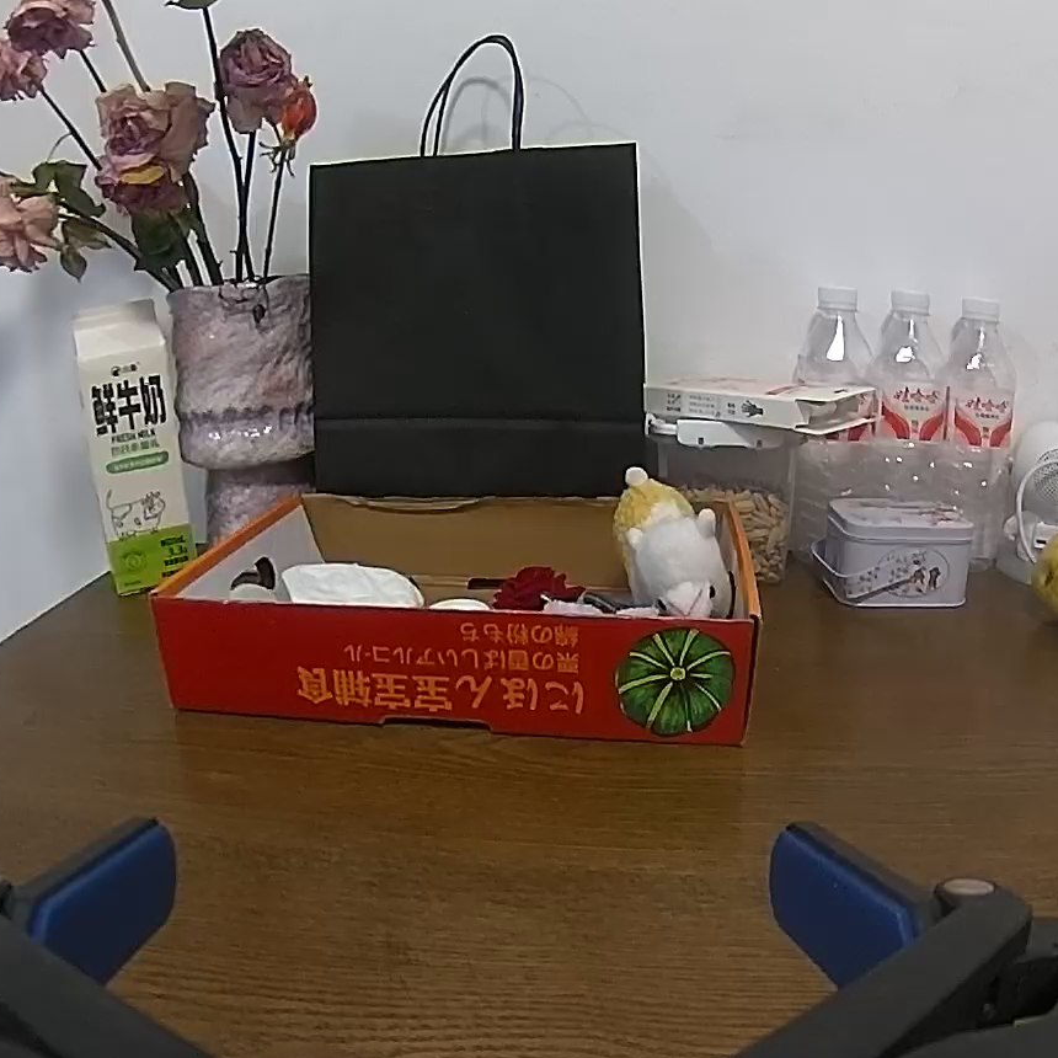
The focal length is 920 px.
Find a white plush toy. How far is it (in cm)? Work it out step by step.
Position in the image: (674, 565)
Opposite edges: (624, 556), (716, 533)
Size in pixels = √((716 - 624)² + (556 - 533)²) = 95 px
Real size ≈ 5.1 cm
Distance from the camera = focal length × real size / size in pixels = 920 × 5.1 / 95 = 49.4 cm
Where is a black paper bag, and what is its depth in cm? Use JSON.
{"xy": [476, 293], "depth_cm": 63.1}
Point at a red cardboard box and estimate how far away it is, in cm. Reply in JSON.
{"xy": [278, 660], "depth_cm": 48.4}
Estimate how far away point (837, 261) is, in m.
0.66
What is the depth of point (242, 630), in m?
0.48
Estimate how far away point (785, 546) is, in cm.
66.2
